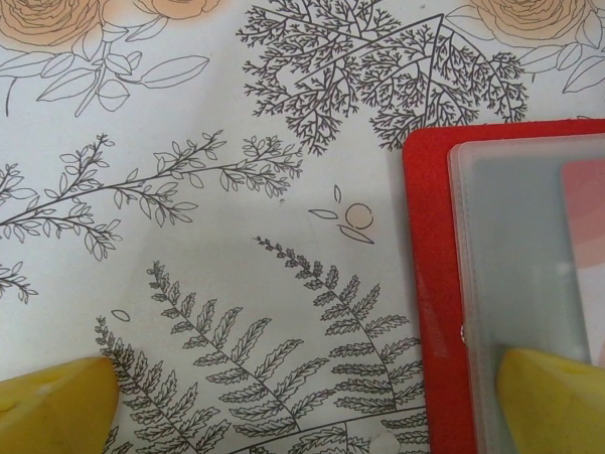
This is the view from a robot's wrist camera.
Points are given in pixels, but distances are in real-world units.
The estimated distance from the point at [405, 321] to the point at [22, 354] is 99 millimetres.
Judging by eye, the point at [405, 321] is 102 millimetres from the camera.
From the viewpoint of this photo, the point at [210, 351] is 100 millimetres away.
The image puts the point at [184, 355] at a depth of 100 millimetres.
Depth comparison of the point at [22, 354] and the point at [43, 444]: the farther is the point at [22, 354].
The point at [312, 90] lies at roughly 114 millimetres from the camera.
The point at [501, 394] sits 92 millimetres from the camera.
